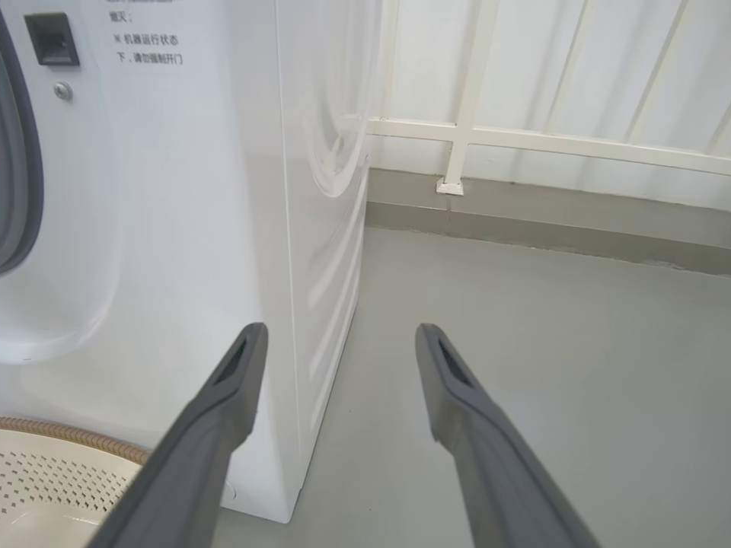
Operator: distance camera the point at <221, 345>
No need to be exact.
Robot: approximately 23 centimetres
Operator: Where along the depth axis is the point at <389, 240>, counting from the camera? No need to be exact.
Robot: approximately 101 centimetres
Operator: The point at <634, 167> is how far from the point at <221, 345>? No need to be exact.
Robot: approximately 130 centimetres
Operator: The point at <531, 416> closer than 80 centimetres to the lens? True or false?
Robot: true
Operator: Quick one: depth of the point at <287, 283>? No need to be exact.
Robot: approximately 25 centimetres
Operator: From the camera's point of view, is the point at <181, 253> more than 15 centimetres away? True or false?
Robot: true
